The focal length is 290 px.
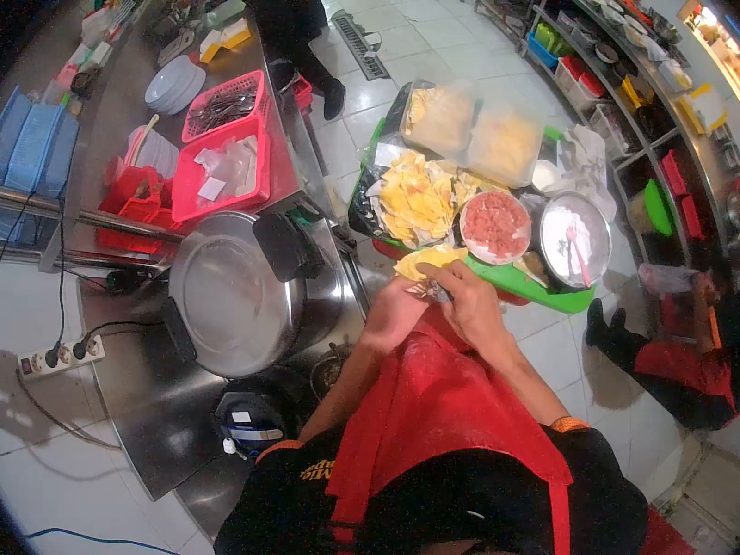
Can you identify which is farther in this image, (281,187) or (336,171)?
(336,171)

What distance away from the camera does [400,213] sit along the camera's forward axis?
0.62m

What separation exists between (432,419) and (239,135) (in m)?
0.81

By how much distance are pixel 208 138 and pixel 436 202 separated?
0.68 meters

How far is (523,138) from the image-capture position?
1.815 ft

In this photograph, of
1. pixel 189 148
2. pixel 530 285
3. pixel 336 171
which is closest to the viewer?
pixel 530 285

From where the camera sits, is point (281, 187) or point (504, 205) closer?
point (504, 205)

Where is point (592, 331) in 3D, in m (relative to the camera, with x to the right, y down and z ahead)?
(1.333, 0.310, 1.299)

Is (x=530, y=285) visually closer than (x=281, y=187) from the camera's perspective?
Yes

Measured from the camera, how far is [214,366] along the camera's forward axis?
0.55 m

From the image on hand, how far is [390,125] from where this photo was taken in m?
0.67

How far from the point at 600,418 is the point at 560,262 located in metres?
1.64

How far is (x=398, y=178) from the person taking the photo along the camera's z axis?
63.1 cm

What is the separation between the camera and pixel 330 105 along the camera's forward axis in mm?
1639

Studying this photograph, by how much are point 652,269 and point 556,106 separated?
1.44 meters

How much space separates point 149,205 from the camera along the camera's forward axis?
577 millimetres

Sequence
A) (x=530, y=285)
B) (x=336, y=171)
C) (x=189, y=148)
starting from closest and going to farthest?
(x=530, y=285), (x=189, y=148), (x=336, y=171)

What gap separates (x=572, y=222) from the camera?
598 millimetres

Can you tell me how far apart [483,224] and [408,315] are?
32.7 centimetres

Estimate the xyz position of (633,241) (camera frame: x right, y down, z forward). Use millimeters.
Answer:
(1731, -268, 1257)

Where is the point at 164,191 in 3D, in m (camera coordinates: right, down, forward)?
(-0.604, -0.257, 0.642)

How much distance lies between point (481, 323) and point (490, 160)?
1.441 feet

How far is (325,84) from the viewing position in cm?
164.8
